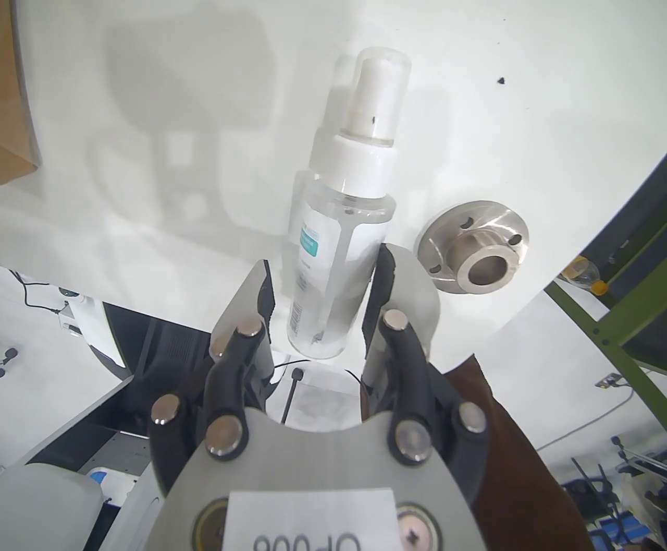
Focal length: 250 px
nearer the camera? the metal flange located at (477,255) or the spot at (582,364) metal flange located at (477,255)
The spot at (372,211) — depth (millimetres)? 96
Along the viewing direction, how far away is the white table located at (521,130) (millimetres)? 104
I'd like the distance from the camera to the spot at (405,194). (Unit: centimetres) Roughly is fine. 13
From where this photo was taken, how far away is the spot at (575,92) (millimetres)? 93
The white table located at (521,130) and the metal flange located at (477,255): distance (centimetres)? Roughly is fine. 6
